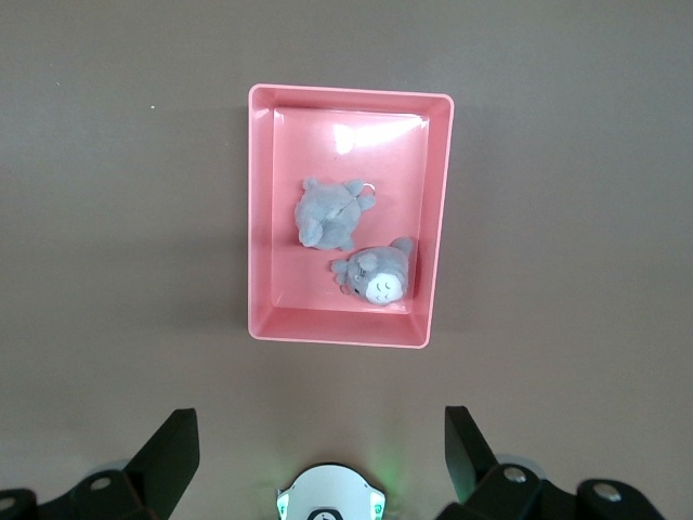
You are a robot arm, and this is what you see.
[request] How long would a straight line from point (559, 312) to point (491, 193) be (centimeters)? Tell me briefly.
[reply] Straight line: 21.9 cm.
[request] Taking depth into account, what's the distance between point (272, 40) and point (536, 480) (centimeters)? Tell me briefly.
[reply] Roughly 59.8 cm.
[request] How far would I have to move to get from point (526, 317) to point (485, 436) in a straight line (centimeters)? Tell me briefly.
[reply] About 21.8 cm, straight-line.
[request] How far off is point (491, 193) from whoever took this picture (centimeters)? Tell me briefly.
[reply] I'd say 60.5 cm.
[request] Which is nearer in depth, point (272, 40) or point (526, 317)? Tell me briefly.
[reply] The closer one is point (272, 40).
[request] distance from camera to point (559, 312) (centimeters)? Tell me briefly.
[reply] Depth: 64.6 cm.
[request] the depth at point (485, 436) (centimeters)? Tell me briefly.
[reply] Looks like 70.1 cm.
